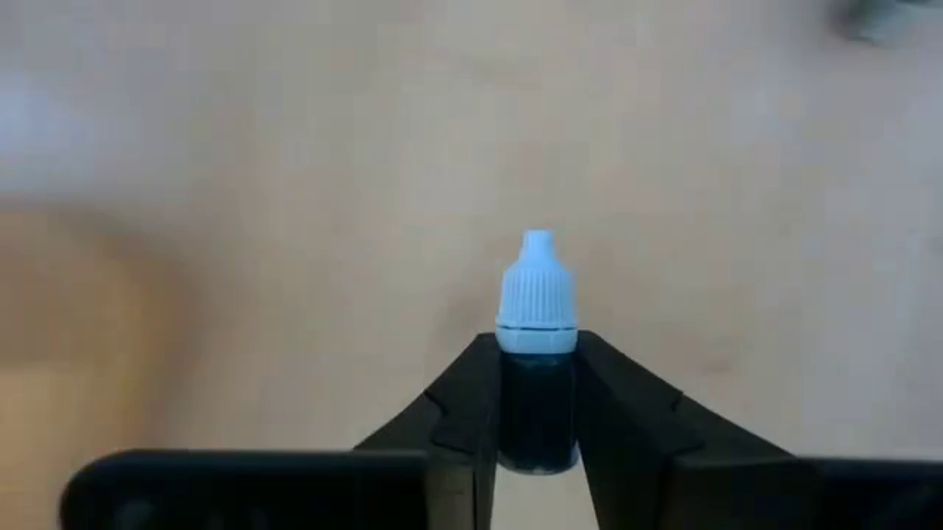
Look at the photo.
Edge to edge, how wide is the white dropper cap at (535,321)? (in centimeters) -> 1.5 centimeters
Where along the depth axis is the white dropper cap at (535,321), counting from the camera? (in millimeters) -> 93 millimeters
